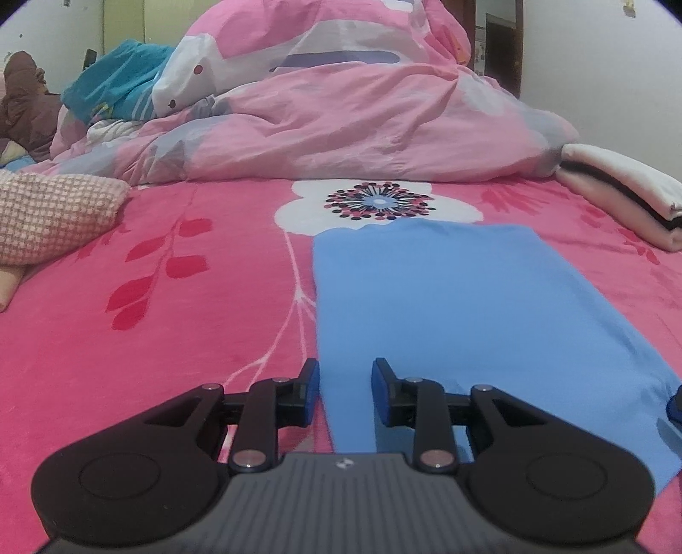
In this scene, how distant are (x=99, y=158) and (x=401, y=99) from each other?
0.601 metres

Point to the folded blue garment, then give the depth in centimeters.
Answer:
(469, 320), 19.5 centimeters

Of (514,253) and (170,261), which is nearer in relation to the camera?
(514,253)

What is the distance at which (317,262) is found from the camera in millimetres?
254

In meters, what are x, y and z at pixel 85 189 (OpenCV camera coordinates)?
(-0.375, -0.148, 0.331)

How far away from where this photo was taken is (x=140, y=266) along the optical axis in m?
0.286

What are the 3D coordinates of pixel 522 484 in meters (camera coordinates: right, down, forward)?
(0.035, 0.038, 0.047)

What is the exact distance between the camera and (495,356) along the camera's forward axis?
6.64 inches

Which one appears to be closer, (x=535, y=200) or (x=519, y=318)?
(x=519, y=318)

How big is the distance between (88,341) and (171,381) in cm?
10.4

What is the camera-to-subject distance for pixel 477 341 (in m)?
0.180

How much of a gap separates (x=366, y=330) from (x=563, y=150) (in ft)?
1.984

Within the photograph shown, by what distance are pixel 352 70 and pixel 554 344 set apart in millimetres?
552

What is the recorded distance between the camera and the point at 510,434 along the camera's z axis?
64 mm

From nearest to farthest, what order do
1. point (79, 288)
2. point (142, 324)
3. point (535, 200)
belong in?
point (142, 324), point (79, 288), point (535, 200)

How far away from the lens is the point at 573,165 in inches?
18.51

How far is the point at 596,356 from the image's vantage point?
0.157 metres

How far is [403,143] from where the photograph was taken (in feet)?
1.461
